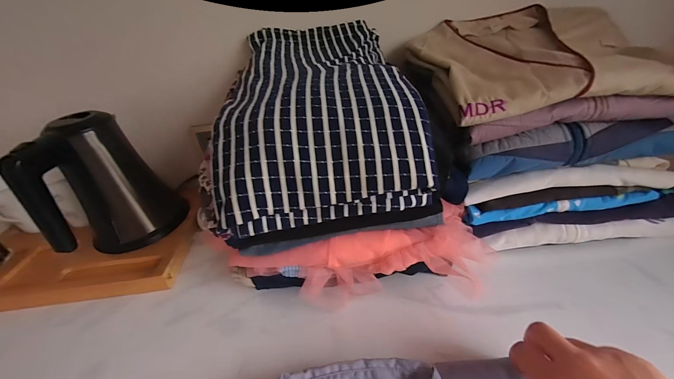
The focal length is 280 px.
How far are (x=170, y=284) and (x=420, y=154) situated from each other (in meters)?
0.398

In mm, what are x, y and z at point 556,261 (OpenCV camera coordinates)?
(309, 101, 398)

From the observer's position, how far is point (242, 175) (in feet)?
0.772

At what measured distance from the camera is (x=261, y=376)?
0.311 meters

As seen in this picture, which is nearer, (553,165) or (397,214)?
(397,214)

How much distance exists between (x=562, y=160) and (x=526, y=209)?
0.253 feet

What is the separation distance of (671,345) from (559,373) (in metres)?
0.209

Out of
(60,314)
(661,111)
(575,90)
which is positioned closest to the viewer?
(575,90)

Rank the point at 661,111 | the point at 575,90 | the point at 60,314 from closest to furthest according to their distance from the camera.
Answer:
the point at 575,90, the point at 661,111, the point at 60,314

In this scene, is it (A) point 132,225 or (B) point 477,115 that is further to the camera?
(A) point 132,225

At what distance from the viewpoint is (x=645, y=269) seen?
1.186 feet

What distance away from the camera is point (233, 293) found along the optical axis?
412 mm

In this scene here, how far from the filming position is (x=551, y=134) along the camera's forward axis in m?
0.339

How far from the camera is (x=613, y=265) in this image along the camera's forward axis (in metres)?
0.372

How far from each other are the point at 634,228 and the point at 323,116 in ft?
1.537

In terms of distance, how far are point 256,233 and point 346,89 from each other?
0.162 m

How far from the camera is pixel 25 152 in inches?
13.38

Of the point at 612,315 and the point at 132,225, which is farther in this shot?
the point at 132,225

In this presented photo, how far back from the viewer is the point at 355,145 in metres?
0.244

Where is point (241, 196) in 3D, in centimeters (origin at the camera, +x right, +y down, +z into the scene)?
(-7.9, 0.5, 23.3)

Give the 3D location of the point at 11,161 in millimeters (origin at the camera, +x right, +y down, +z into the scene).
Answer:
(-376, -32, 328)

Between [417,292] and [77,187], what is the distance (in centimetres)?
50.1

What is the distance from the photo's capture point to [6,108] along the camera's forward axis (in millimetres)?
630
